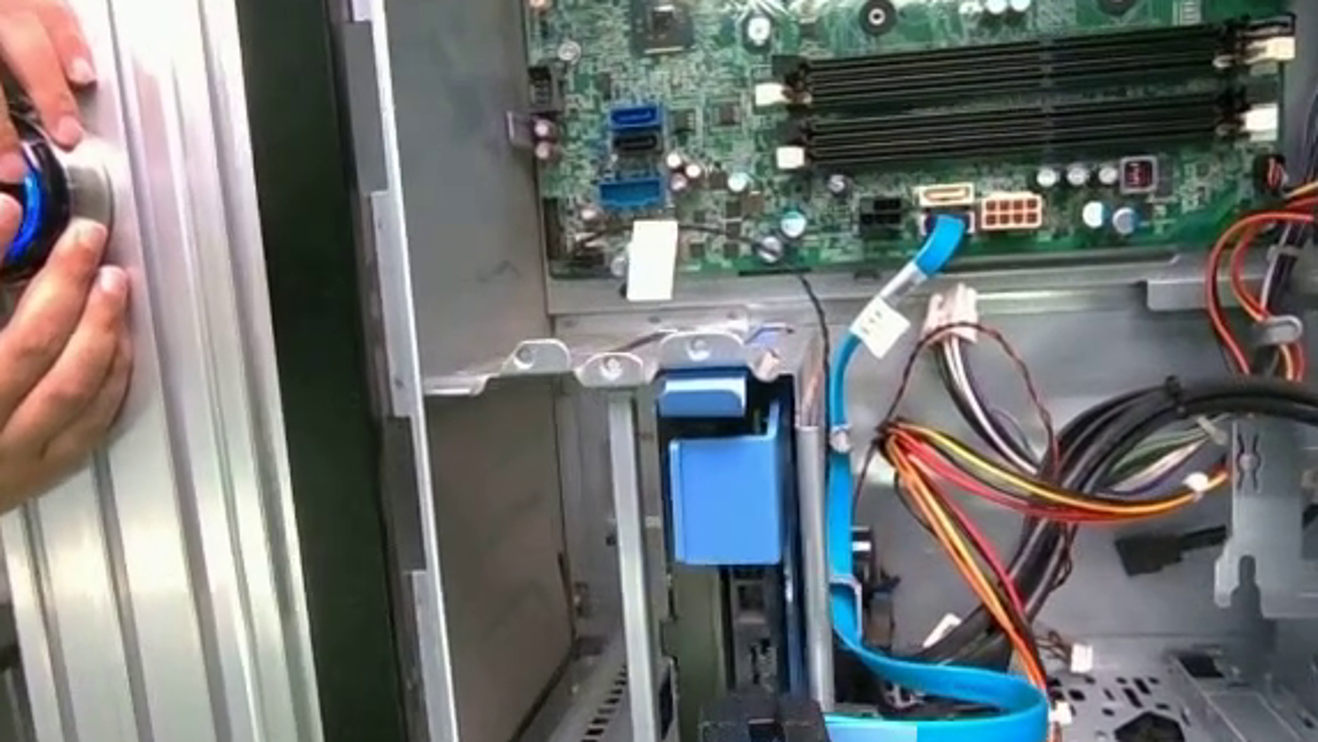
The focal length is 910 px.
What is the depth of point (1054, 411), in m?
0.32
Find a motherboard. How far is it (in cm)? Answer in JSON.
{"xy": [816, 35], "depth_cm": 30.4}
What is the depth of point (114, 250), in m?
0.38
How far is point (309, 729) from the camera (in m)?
0.40
